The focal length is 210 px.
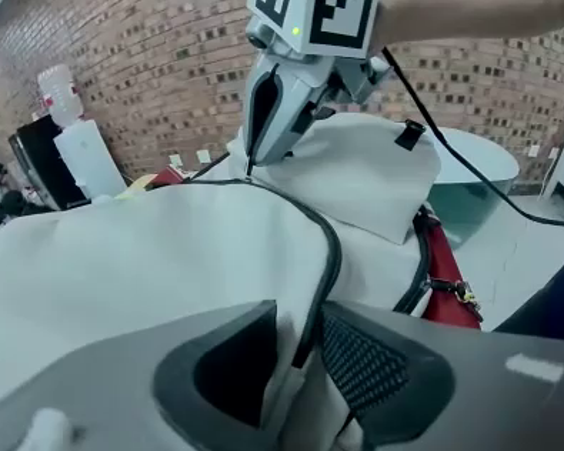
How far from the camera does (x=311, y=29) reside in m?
0.10

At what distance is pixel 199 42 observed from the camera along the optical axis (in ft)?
2.80

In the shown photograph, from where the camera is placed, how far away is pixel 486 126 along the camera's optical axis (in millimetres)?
887

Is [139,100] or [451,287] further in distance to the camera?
[139,100]

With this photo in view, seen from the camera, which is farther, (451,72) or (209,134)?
(209,134)

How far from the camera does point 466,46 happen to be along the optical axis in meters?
0.63

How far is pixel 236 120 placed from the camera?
115.8 centimetres

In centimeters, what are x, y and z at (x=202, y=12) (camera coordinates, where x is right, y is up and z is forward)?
(-42.3, 104.8, 73.7)

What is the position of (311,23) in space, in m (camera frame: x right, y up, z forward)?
(0.017, 0.121, 0.096)

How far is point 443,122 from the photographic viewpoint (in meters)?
0.95

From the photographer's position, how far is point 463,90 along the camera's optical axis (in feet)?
2.60

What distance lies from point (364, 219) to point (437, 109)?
1239 mm

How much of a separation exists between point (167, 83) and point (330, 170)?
1.35 m

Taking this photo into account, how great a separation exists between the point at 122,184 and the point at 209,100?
42.14 inches

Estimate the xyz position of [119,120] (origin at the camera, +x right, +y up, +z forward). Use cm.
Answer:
(-120.3, 72.6, 125.1)

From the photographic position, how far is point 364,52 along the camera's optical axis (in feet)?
0.40

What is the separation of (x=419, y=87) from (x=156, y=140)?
1687mm

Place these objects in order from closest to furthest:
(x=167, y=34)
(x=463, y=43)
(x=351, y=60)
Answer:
1. (x=351, y=60)
2. (x=463, y=43)
3. (x=167, y=34)

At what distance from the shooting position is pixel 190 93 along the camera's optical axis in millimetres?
1069

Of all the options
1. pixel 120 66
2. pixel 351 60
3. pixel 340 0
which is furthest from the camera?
pixel 120 66

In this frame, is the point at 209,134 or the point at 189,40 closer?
the point at 189,40

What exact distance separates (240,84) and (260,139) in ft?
3.48

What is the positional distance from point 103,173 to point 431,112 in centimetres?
225.0
